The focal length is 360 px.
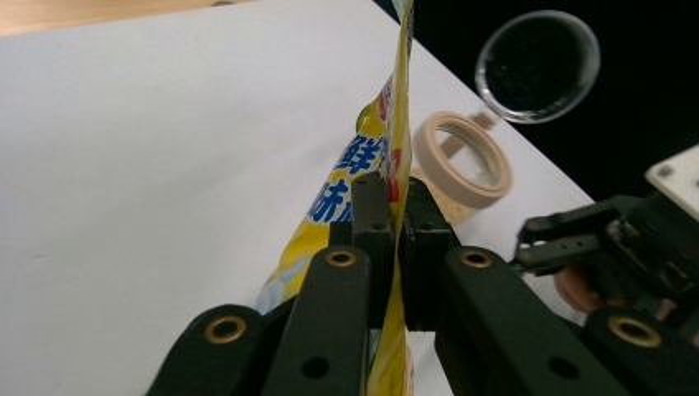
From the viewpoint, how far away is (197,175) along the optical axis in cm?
25.8

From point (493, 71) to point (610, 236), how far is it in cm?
14.5

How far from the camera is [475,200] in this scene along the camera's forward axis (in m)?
0.246

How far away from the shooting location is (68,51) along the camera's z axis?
0.266 m

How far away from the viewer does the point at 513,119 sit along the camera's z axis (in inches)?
11.08

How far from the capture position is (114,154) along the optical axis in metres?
0.239

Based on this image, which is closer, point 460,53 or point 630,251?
point 630,251

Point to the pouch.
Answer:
[363, 165]

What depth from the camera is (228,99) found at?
12.20 inches

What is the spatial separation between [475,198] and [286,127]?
0.577 ft

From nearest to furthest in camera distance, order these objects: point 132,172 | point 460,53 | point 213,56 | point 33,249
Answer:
point 33,249, point 132,172, point 213,56, point 460,53

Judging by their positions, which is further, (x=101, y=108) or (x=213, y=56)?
(x=213, y=56)

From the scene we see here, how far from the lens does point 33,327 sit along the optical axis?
0.571 feet

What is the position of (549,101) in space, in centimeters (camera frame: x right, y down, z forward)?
(15.4, -7.5, 27.4)

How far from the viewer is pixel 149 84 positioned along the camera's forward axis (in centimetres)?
28.2

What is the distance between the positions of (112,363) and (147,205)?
3.74 inches

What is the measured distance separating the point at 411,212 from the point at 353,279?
28mm

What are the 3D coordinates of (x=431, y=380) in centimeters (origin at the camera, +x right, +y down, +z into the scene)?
(5.8, 13.0, 25.4)
